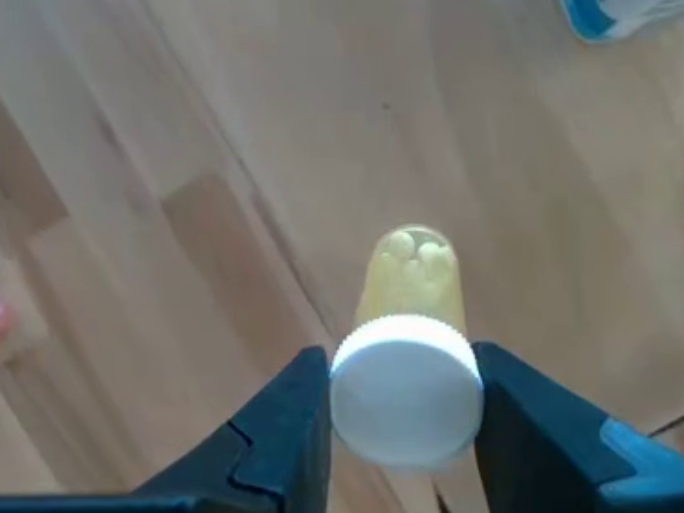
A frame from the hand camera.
lens-to-point at (659, 264) distance	16.3 cm.
closer to camera (the point at (615, 382) vs the point at (55, 268))	The point at (615, 382).
depth at the point at (259, 43)	16.2 cm.
Distance (the point at (55, 268), the point at (615, 382))	27.7 cm.
the point at (514, 206) depth value	16.4 cm.
d(the point at (600, 121), the point at (446, 98))	4.2 cm.
the point at (446, 98) distance from lens	16.2 cm.
